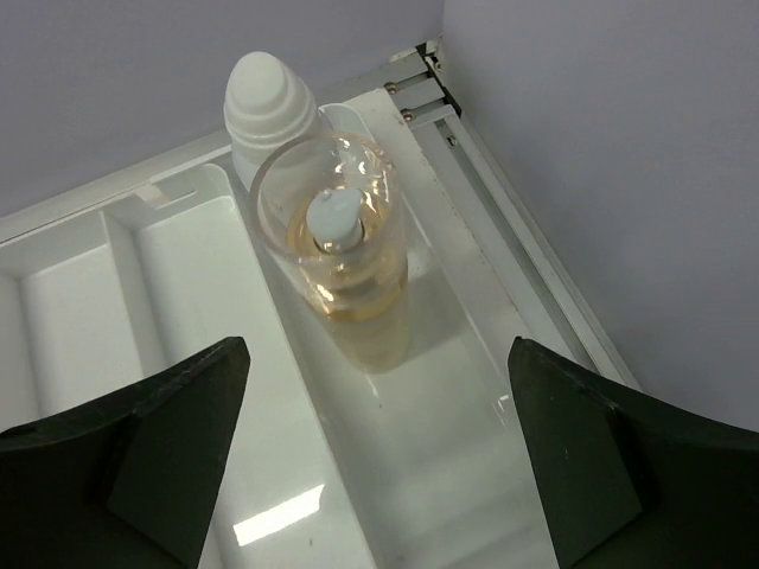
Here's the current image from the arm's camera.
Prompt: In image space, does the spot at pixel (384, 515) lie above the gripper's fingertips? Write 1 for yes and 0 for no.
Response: 0.

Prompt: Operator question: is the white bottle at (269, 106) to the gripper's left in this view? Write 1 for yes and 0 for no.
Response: 1

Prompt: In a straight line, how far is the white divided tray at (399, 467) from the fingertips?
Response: My estimate: 13.1 centimetres.

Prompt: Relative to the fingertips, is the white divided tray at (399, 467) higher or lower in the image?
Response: In the image, the white divided tray at (399, 467) appears lower than the fingertips.

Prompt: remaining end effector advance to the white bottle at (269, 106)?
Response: About 6.6 centimetres, forward only.

